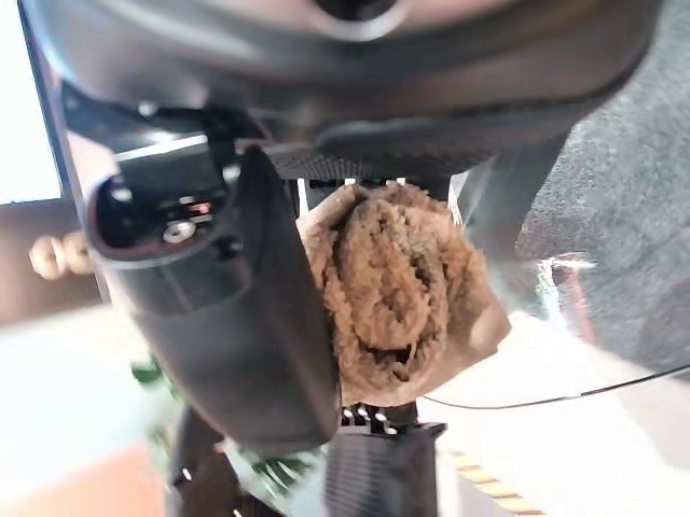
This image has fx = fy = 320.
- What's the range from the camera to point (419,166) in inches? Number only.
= 2.9
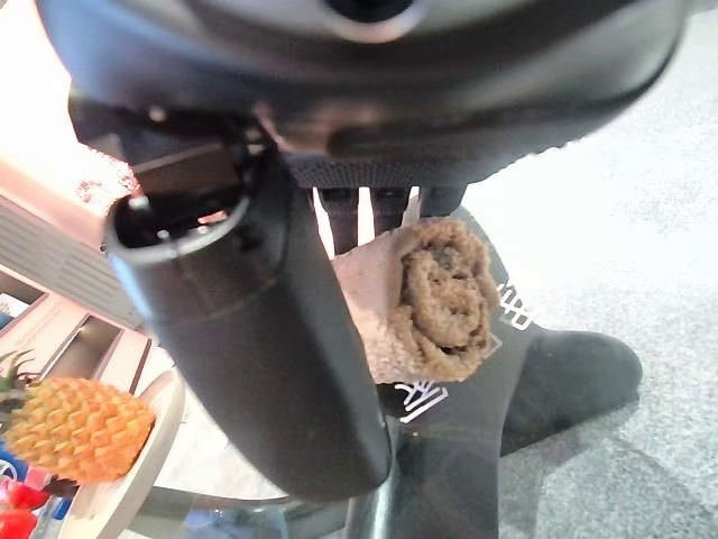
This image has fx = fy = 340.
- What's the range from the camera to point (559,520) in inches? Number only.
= 14.7
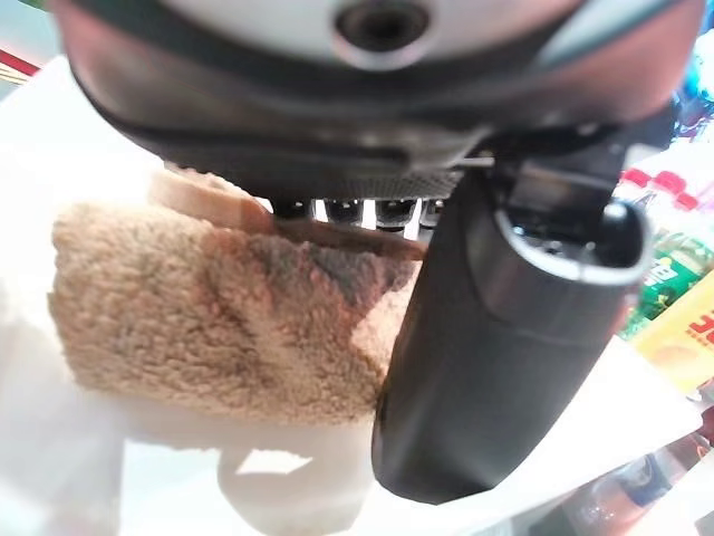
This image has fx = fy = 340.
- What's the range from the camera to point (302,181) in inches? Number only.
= 2.9
